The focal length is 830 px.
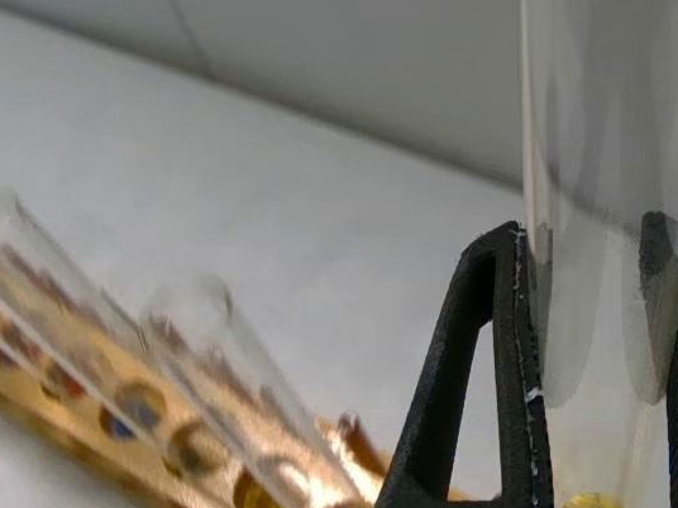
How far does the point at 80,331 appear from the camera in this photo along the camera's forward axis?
312 mm

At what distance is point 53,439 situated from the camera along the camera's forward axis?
0.381 meters

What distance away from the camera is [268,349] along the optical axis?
398mm

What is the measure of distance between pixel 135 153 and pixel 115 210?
0.046 m

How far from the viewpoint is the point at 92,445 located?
0.280m

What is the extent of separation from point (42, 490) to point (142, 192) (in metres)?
0.180

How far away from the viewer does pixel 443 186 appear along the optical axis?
0.438 metres

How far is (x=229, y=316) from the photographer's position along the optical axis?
1.356 ft

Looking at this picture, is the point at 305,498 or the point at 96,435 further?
the point at 96,435

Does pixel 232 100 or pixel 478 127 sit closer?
pixel 478 127

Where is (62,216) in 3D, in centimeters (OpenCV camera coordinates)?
(-14.7, -2.0, 50.1)

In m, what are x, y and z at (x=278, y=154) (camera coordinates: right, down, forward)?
(-0.031, -0.056, 0.488)

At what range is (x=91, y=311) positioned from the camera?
323mm

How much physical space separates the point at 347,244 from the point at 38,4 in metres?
0.334

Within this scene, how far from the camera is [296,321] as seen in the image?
0.403 m

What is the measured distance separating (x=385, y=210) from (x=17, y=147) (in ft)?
0.821

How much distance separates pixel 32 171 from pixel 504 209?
288 mm

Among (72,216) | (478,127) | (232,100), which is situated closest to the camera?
(478,127)

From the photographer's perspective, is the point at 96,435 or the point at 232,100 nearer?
the point at 96,435

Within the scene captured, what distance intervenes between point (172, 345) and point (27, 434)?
0.456 feet

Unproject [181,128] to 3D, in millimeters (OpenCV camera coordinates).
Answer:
(-90, -75, 531)

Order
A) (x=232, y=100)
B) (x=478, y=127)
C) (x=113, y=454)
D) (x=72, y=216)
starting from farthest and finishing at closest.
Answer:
(x=232, y=100), (x=72, y=216), (x=478, y=127), (x=113, y=454)

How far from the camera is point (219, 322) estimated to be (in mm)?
412
